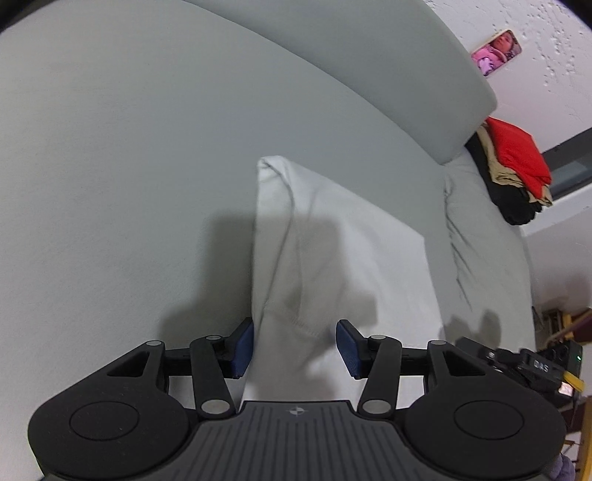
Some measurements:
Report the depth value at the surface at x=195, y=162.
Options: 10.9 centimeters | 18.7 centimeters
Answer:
18.7 centimeters
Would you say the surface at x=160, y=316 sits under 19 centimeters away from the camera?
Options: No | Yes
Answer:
Yes
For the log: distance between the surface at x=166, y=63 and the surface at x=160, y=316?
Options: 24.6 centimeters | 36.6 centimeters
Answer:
24.6 centimeters
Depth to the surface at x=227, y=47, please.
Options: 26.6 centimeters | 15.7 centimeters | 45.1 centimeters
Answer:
26.6 centimeters
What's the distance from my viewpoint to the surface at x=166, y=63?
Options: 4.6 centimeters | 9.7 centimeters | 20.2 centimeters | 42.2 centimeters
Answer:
20.2 centimeters
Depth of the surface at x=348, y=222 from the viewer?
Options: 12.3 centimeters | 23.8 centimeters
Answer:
23.8 centimeters
